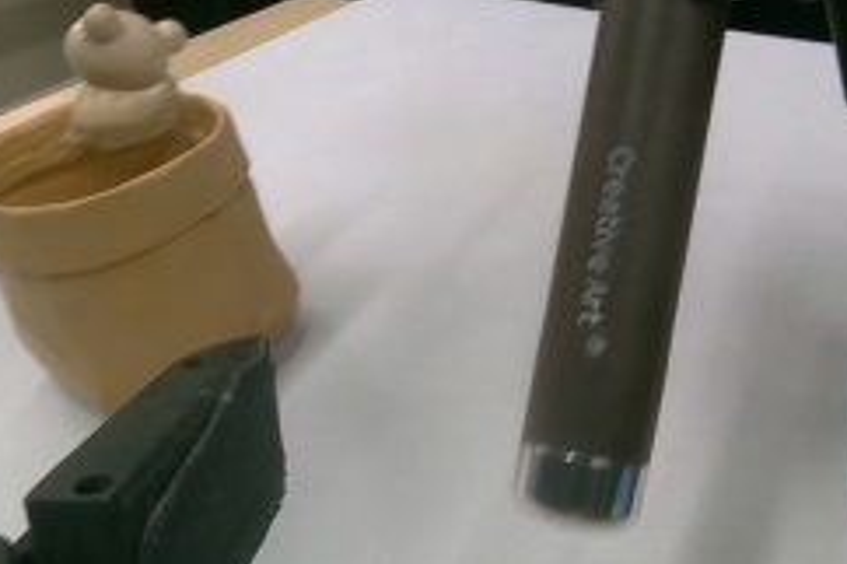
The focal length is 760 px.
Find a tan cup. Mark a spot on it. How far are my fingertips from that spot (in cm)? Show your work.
Where the fingertips would meet: pixel (563, 374), depth ≈ 11.2 cm
Tan cup: pixel (120, 232), depth ≈ 19.0 cm
Ahead = object depth − fingertip depth = 19.0 − 11.2 = 7.8 cm
Right of the fingertips ≈ -10.4 cm
Down from the fingertips ≈ -3.1 cm
Total distance = √(ahead² + right² + down²) = √(7.8² + (-10.4)² + (-3.1)²) = 13.4 cm
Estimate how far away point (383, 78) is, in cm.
43.8
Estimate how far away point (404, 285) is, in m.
0.28
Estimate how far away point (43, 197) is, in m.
0.22
